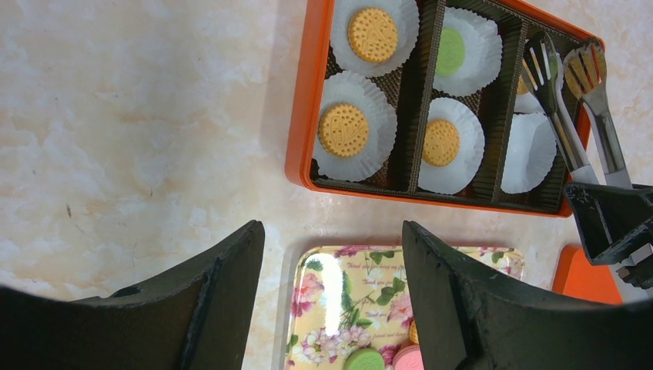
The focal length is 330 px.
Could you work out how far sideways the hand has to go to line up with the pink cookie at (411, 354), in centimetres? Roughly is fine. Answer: Right 9cm.
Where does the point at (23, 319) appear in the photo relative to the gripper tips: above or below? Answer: Below.
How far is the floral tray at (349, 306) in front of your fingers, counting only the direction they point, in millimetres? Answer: 43mm.
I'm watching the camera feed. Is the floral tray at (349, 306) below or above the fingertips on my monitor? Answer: Below.
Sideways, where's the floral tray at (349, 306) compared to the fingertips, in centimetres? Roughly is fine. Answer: Right 2cm.
